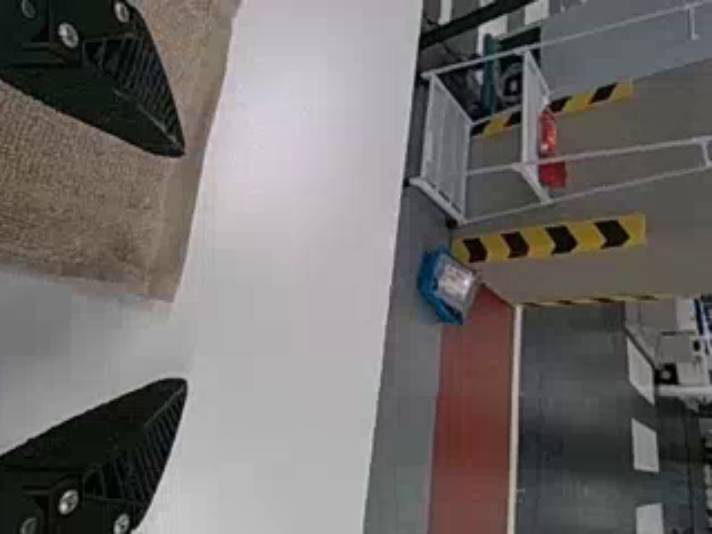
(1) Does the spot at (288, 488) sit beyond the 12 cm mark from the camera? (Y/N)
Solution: Y
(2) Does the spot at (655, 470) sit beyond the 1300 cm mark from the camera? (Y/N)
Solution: N
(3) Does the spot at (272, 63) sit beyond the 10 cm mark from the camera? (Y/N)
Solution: Y
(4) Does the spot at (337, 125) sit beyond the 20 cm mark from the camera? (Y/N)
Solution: Y
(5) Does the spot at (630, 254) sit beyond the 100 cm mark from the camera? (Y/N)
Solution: Y
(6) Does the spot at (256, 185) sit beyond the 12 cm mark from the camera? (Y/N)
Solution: Y
